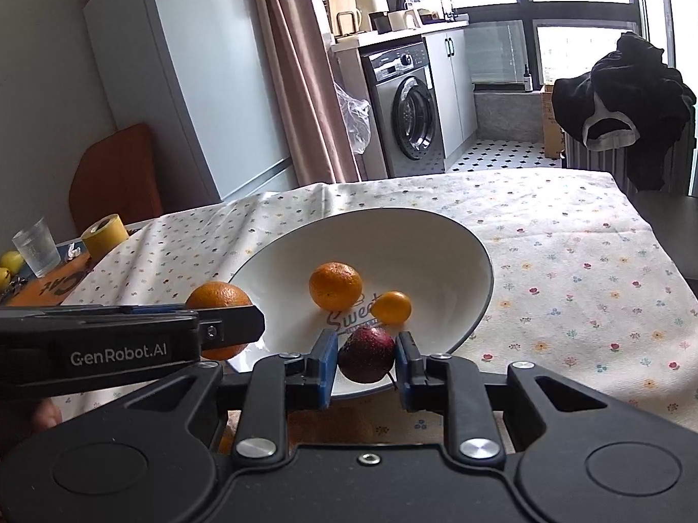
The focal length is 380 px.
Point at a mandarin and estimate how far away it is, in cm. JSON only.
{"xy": [335, 285], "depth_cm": 27.5}
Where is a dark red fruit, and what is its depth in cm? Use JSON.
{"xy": [365, 352], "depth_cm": 12.4}
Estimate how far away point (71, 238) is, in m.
1.08
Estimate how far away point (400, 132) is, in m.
1.77
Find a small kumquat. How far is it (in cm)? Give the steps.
Pixel: (392, 307)
Opposite edges: (379, 295), (405, 321)
Size in pixels = sqrt((405 - 379)**2 + (321 - 295)**2) = 37 px
Actual size ~ 2.5 cm
Depth = focal length * actual size / size in pixels = 380 * 2.5 / 37 = 25.7 cm
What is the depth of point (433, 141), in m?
2.04
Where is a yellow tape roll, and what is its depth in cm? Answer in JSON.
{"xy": [104, 233], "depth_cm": 49.9}
